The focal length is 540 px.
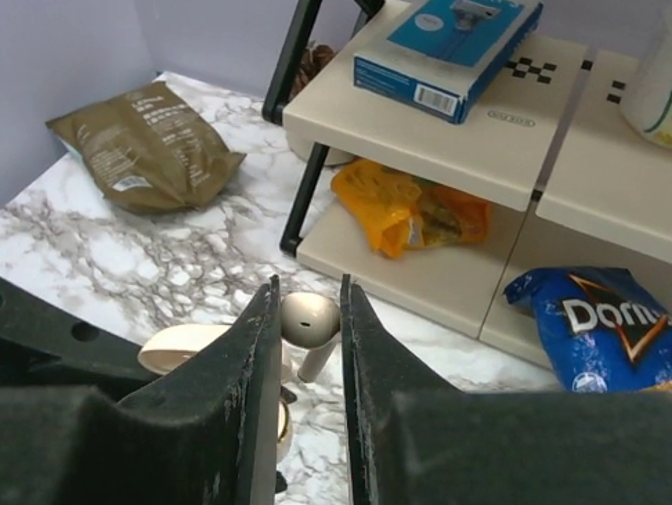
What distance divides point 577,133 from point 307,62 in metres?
0.356

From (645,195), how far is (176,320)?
0.488m

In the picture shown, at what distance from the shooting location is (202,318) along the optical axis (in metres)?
0.627

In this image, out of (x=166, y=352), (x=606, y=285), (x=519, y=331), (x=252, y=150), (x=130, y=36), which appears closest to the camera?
(x=166, y=352)

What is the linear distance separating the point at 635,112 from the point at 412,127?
7.76 inches

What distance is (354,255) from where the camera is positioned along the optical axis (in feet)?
2.113

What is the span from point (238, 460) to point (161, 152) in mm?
733

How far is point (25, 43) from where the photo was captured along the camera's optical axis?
2.356ft

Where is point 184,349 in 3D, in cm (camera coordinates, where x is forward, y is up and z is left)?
(18.2, -3.2, 5.0)

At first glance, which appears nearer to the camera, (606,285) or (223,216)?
(606,285)

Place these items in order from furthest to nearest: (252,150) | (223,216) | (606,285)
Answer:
(252,150), (223,216), (606,285)

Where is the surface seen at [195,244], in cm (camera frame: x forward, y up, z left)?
(69.3, 1.1, 17.9)

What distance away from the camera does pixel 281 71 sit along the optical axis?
19.30 inches

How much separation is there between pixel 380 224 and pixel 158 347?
42.8 cm

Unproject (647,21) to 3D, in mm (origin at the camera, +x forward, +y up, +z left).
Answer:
(555, 243, -328)

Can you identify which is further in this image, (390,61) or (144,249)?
(144,249)

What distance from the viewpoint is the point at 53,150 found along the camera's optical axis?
82.3 centimetres

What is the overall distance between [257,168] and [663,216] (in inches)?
20.65

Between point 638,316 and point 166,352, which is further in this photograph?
point 638,316

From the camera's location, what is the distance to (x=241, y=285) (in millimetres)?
653

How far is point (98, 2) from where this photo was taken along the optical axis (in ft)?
2.617

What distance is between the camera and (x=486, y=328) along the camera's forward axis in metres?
0.586

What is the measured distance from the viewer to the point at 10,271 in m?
0.668
